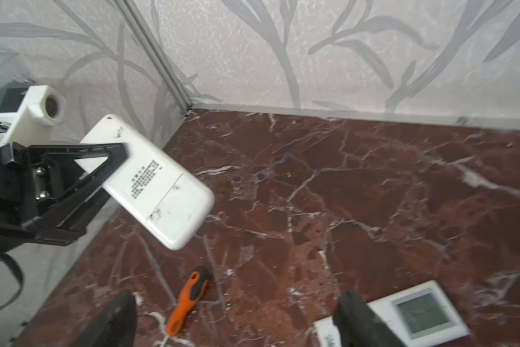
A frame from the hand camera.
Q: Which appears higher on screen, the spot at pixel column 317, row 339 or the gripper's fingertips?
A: the gripper's fingertips
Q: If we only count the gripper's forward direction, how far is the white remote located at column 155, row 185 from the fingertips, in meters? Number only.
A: 0.133
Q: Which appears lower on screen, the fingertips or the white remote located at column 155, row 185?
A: the fingertips
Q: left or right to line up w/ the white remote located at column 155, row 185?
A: left
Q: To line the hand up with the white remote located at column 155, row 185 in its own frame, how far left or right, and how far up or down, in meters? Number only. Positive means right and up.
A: (-0.062, -0.047)
